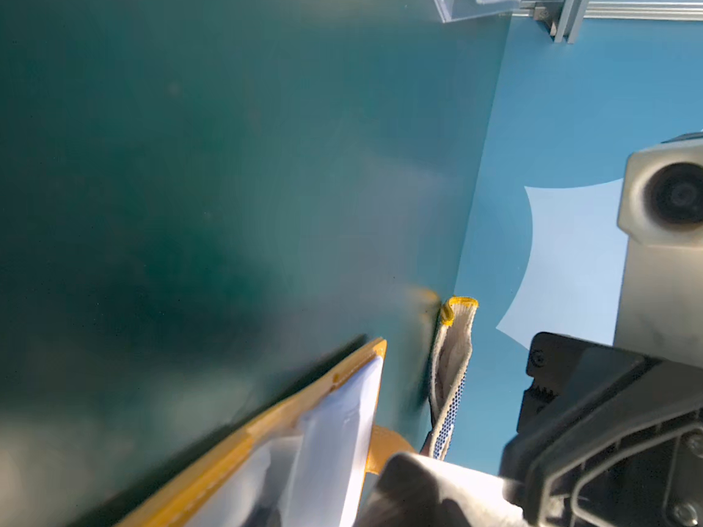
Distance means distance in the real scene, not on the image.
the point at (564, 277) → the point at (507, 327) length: 111 mm
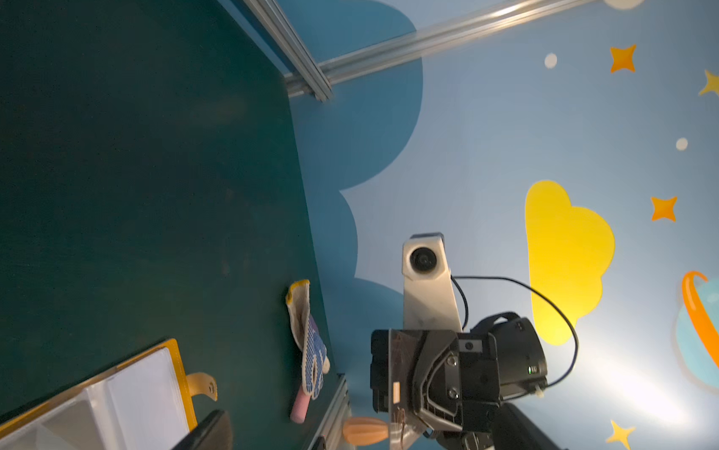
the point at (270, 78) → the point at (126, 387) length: 574 mm
